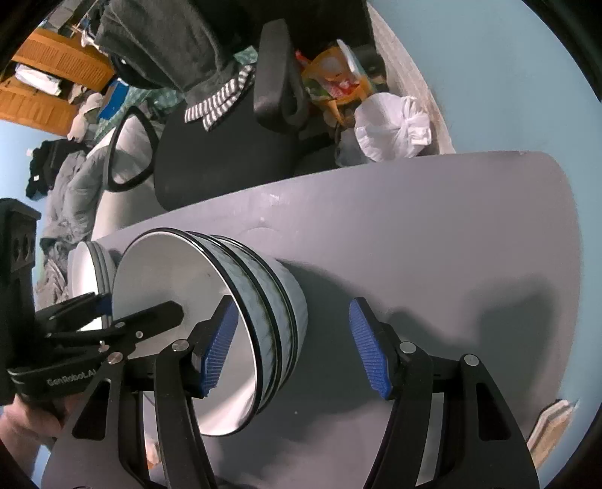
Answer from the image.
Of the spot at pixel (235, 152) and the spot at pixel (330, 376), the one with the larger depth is the spot at pixel (235, 152).
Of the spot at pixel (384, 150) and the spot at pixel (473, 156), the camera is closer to the spot at pixel (473, 156).
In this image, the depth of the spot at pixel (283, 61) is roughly 26 centimetres.
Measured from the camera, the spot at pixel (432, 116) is 40 centimetres away.
